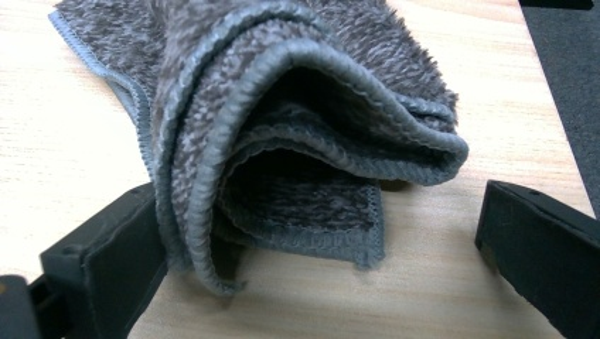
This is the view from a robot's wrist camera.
- What depth would a depth sensor at the camera report for point [105, 134] (centimetres)? Digits only.
= 11.6
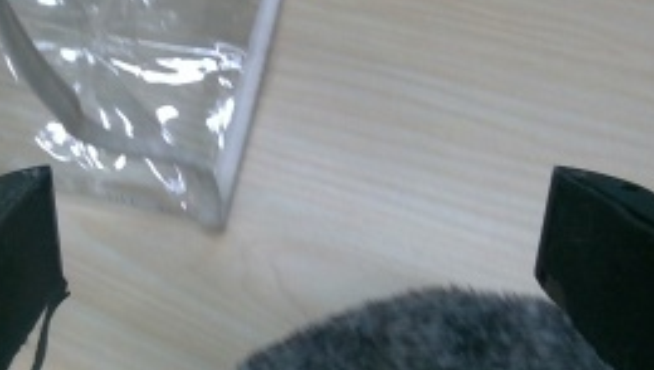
- What depth would a depth sensor at the camera report for point [499, 21] (centimetres)? Digits only.
= 31.0
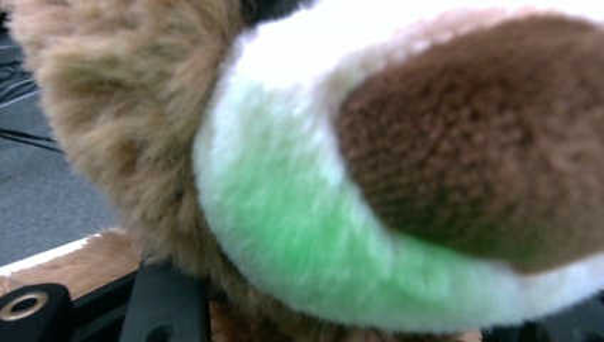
- What depth would a depth sensor at the camera report for point [46, 177] (centimetres)? Digits only.
= 120.2
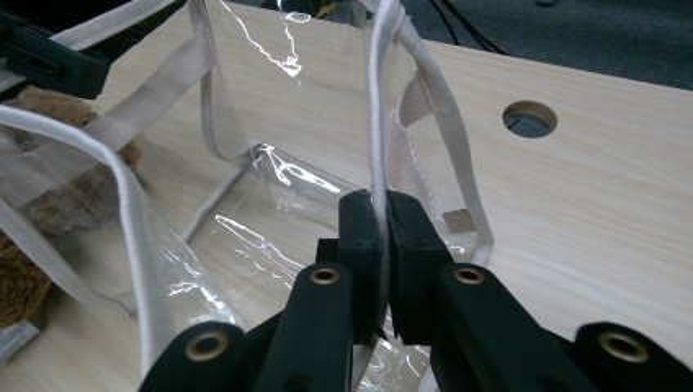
- What depth would a depth sensor at the camera report for point [548, 188] (centimetres)? Digits only.
= 30.4
